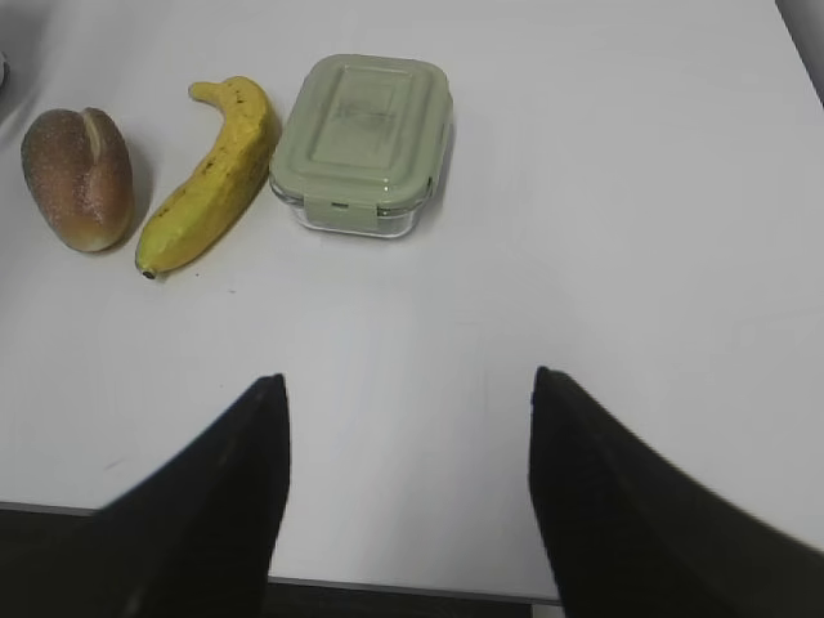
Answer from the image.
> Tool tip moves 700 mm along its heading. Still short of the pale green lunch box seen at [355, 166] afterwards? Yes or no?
No
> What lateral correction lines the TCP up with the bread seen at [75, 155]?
Left by 206 mm
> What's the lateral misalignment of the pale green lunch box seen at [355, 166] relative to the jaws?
Left by 28 mm
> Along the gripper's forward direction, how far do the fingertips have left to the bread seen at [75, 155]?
308 mm
